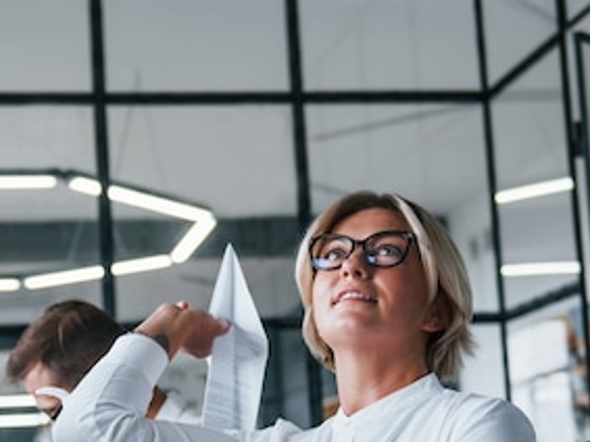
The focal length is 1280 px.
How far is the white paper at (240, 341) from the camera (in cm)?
201.0
